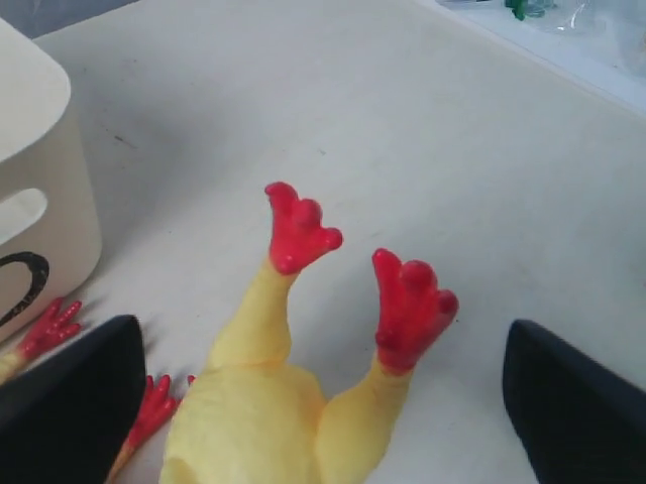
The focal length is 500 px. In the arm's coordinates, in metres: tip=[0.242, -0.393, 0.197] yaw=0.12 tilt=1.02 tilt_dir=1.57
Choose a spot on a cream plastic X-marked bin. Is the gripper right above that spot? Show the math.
Cream plastic X-marked bin: at (50, 236)
Spot straight below the gripper: (281, 440)
Offset right in the image: about -0.131 m
Offset up in the image: about 0.119 m
Image right, in the arm's axes = (cos(yaw), sin(yaw)) = (cos(0.12), sin(0.12)) = (0.993, 0.120)
Image up, in the arm's axes = (-sin(yaw), cos(yaw)) = (-0.120, 0.993)
Move = offset right * image right + offset up * image up = -0.131 * (0.993, 0.120) + 0.119 * (-0.120, 0.993) = (-0.144, 0.102) m
New position = tip + move = (0.242, -0.393) + (-0.144, 0.102) = (0.098, -0.291) m
Distance to move = sqrt((-0.144)^2 + 0.102^2) = 0.176 m
Lined up (within 0.02 m)? 0.176 >= 0.02, so no
